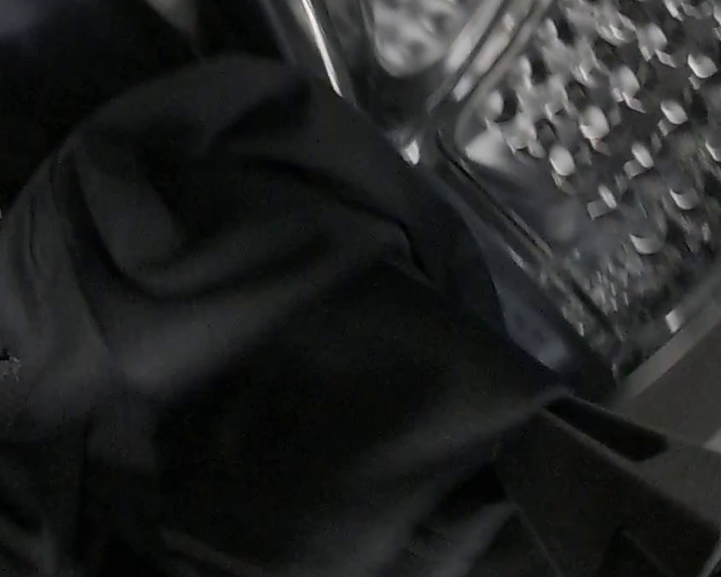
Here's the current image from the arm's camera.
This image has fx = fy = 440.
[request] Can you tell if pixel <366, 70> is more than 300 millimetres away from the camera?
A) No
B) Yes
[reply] A)
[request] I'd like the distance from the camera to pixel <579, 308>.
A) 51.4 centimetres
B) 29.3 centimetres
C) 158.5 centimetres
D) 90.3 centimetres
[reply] B)
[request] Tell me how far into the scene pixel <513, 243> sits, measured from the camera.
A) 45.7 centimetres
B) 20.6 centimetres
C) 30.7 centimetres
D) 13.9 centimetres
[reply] C)
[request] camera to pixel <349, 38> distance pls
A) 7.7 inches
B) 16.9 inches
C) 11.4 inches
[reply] A)
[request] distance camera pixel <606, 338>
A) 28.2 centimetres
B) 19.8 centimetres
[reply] A)
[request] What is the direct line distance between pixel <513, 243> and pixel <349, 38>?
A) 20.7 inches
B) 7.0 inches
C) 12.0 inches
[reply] B)
